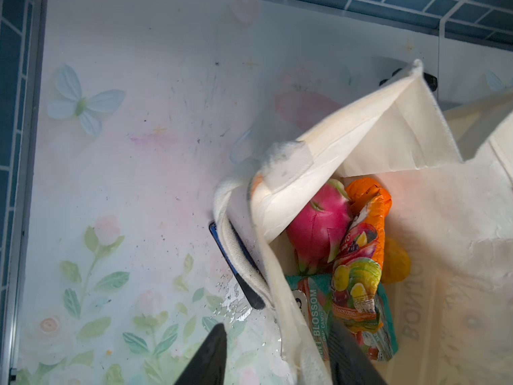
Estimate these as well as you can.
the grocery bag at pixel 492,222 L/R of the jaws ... Right
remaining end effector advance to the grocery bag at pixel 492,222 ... 120mm
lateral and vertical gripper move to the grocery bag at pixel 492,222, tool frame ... 209mm right and 26mm down
